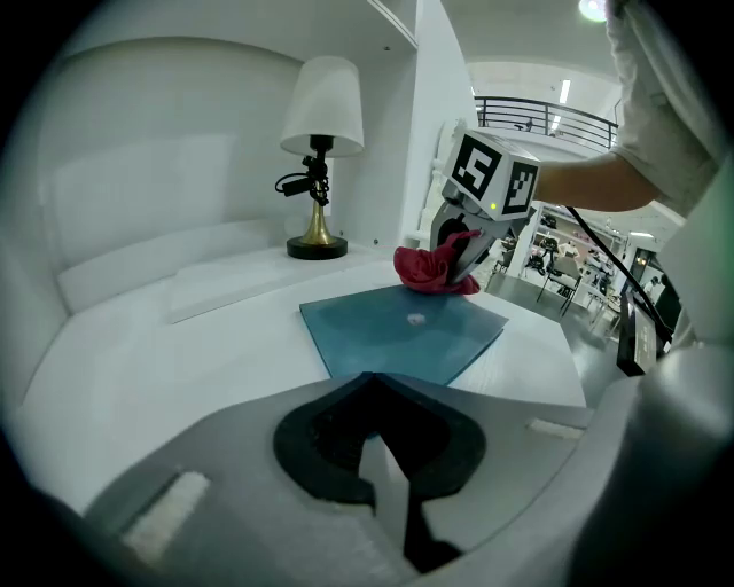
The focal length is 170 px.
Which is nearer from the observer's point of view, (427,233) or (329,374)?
(329,374)

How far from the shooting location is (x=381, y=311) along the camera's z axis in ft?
0.647

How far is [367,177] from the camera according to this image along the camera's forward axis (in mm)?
377

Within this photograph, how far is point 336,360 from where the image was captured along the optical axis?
0.136 metres

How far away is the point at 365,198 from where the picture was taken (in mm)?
401

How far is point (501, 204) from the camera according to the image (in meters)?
0.127

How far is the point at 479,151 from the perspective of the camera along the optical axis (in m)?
0.119

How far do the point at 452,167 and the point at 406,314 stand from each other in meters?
0.175

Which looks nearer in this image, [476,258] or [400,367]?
[400,367]

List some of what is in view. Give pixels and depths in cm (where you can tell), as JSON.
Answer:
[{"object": "blue notebook", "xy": [401, 327], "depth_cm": 17.6}, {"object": "brass-footed lamp", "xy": [319, 149], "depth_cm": 26.8}, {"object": "crumpled red cloth", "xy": [435, 265], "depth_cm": 22.0}, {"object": "white wall panel", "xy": [424, 126]}]

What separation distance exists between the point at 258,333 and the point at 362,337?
0.343 ft

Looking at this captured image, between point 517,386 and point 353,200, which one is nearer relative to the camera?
point 517,386

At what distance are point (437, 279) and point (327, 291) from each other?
0.495 ft

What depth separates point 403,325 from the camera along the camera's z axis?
7.06 inches

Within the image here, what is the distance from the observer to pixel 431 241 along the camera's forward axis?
257mm

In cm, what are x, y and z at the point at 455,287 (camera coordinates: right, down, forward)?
(12.8, -0.5, 23.8)

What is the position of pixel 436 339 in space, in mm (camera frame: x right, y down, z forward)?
(68, 49, 162)

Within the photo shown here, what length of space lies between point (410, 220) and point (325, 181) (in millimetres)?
618
